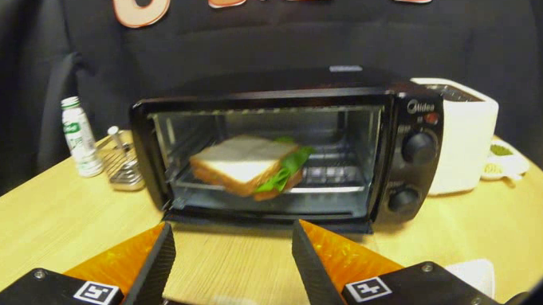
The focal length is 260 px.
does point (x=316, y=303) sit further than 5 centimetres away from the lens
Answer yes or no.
Yes
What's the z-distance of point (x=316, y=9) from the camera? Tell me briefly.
Roughly 57 centimetres from the viewpoint.
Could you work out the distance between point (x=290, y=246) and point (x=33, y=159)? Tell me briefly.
It comes to 102 centimetres.
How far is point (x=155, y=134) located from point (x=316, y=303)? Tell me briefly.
Looks like 24 centimetres.
